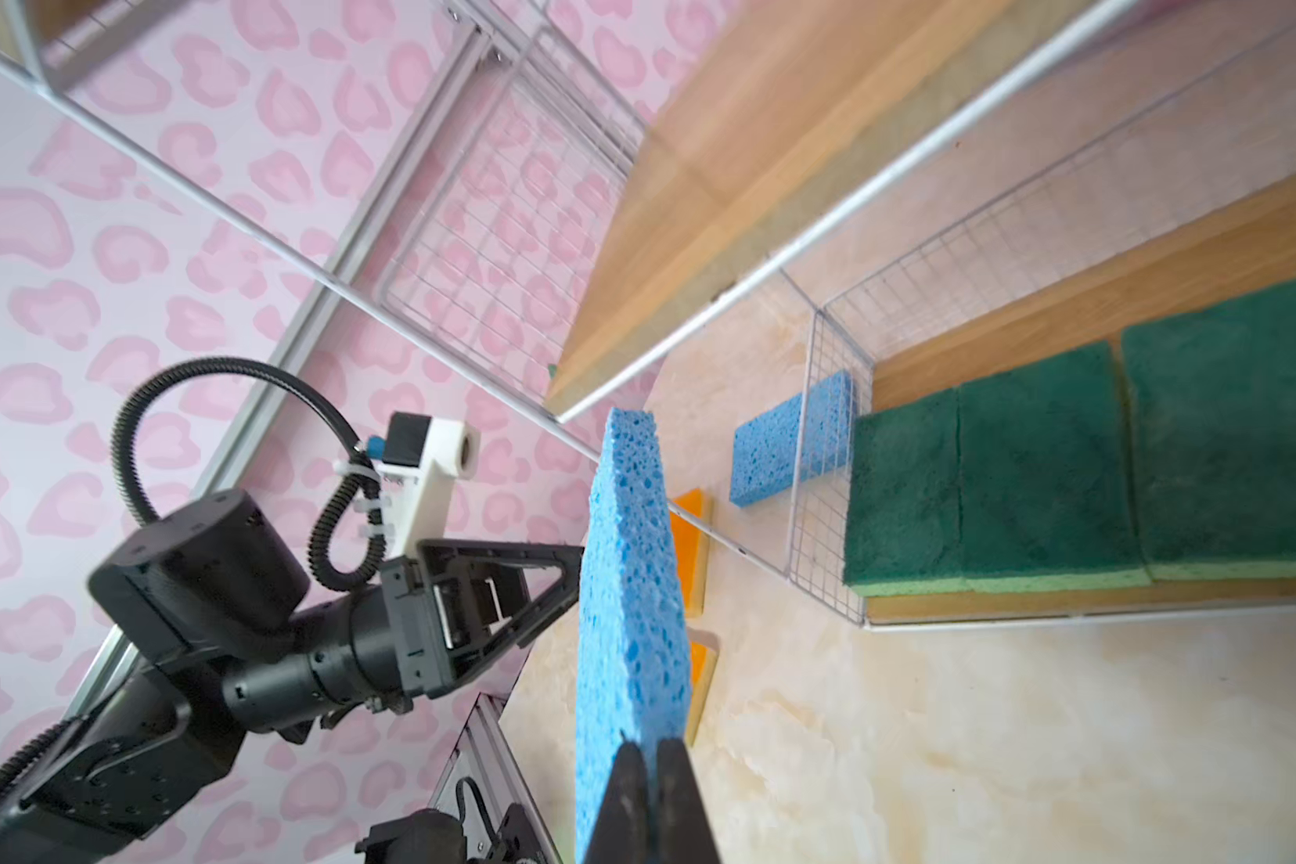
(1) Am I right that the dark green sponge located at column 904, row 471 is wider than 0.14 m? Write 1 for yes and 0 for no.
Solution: 0
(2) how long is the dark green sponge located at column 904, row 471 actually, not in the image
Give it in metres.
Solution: 0.115
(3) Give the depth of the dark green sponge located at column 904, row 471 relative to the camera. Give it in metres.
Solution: 0.322
